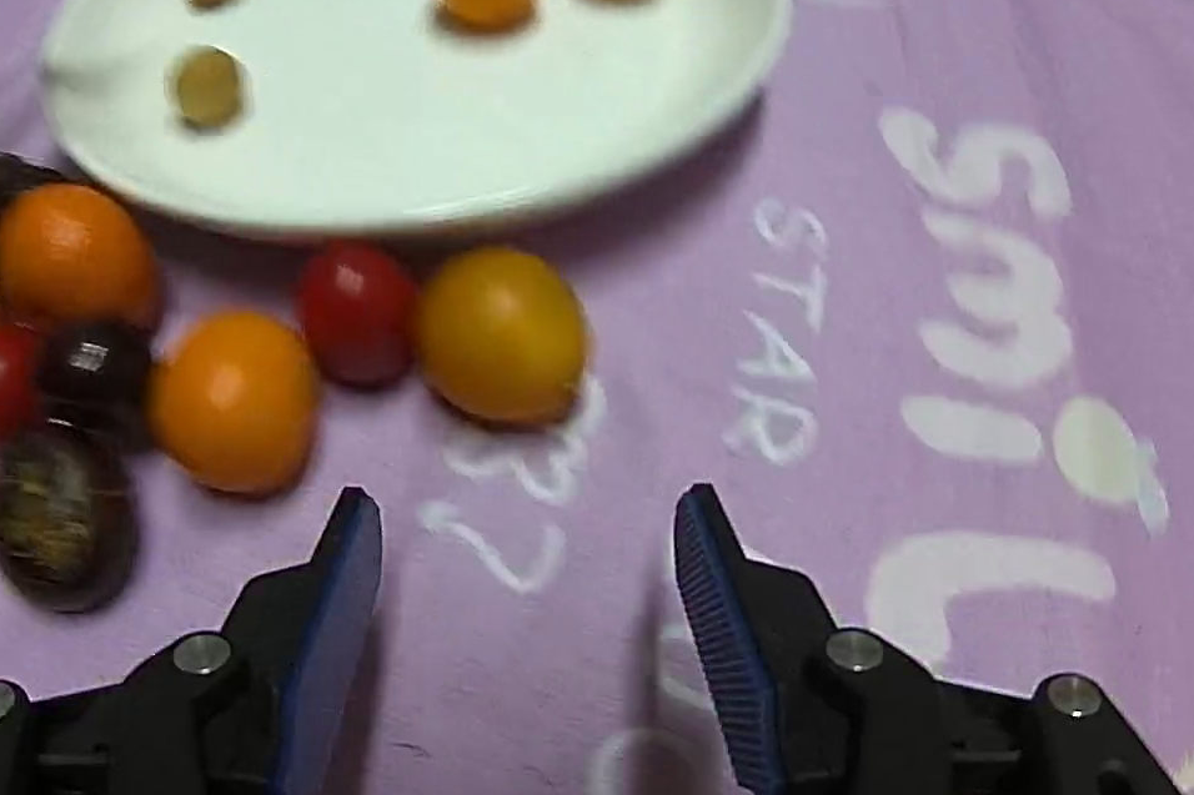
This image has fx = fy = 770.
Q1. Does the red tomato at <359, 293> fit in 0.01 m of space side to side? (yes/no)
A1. no

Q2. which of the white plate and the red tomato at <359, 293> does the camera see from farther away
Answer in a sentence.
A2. Of the white plate and the red tomato at <359, 293>, the more remote from the camera is the white plate.

